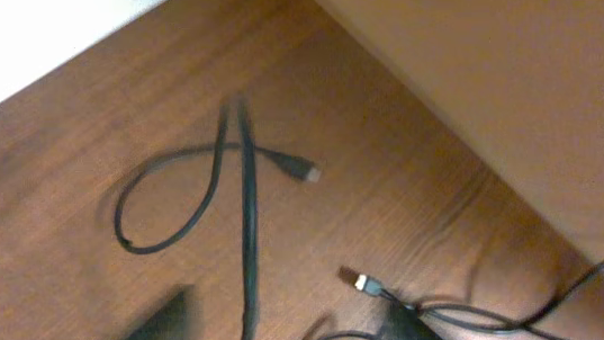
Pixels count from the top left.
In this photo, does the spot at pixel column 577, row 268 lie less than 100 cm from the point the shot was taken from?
yep
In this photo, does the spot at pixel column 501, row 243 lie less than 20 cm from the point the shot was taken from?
nope
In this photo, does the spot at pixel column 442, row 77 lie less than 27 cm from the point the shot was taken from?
nope
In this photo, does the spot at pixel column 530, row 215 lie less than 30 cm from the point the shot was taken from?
nope
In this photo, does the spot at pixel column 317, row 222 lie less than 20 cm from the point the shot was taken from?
nope
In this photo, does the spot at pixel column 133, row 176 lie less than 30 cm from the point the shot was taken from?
nope
